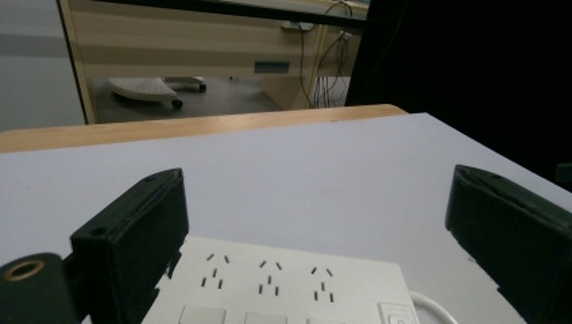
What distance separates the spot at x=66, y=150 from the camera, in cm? 36.1 cm
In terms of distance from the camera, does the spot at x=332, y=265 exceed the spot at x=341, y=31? No
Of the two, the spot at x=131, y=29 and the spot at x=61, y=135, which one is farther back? The spot at x=131, y=29
